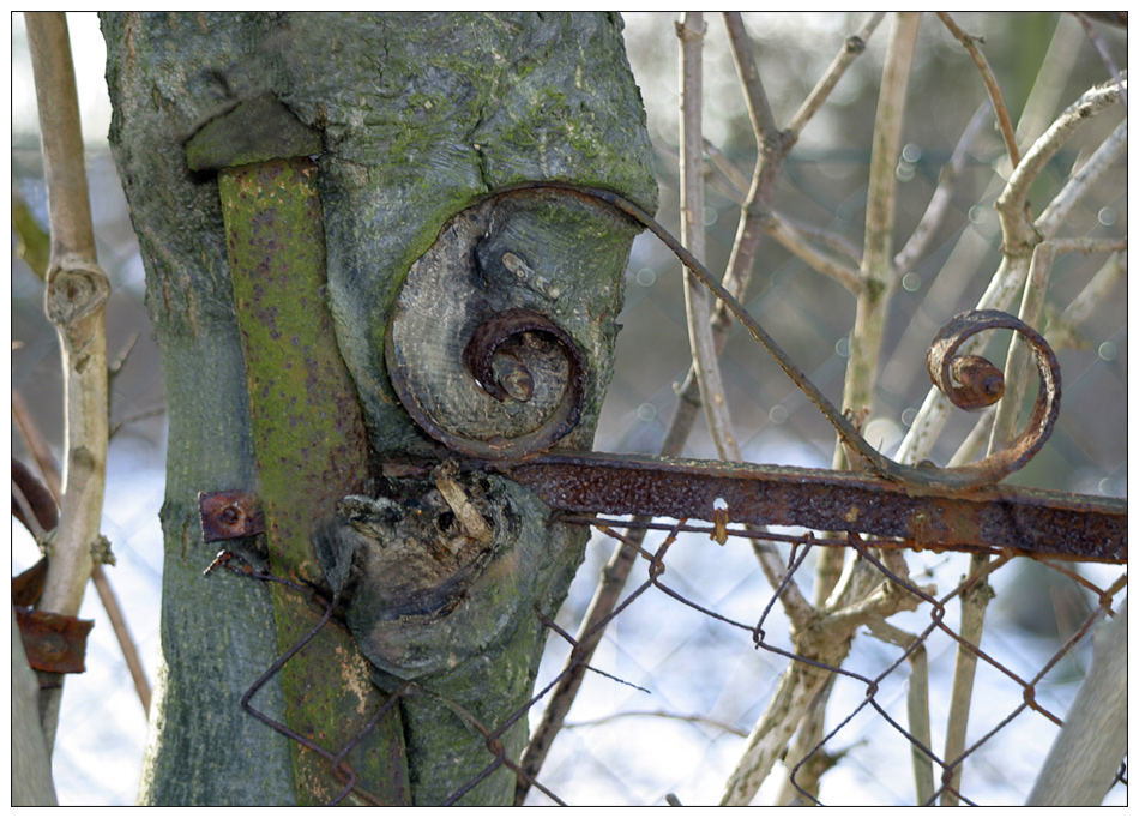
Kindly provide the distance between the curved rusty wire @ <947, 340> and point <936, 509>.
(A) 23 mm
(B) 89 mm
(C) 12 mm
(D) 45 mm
(B)
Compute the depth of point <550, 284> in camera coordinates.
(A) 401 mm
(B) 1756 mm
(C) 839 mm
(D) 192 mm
(C)
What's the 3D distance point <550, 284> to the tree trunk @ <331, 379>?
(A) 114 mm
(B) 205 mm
(A)
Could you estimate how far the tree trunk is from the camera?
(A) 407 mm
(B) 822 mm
(B)
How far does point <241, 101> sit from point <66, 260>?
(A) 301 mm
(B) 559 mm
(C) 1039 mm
(A)
